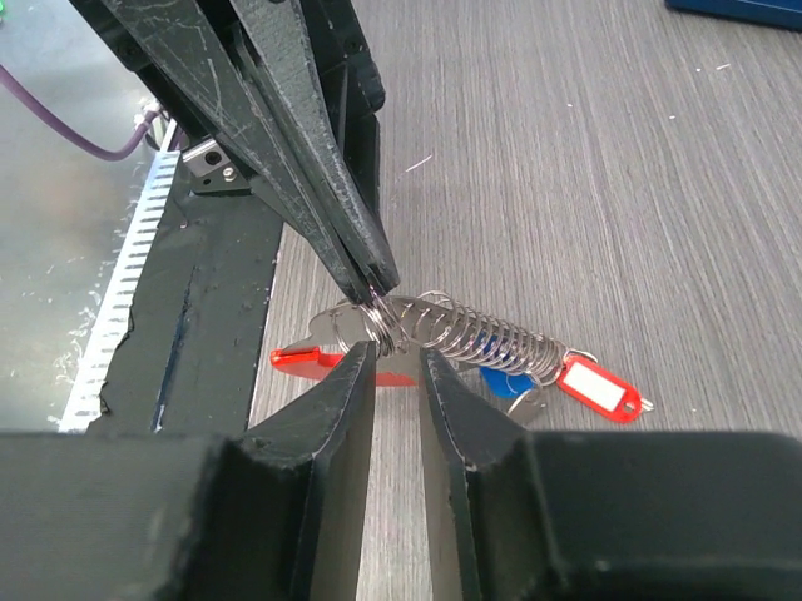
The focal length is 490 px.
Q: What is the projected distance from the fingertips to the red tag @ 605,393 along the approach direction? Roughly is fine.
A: 4cm
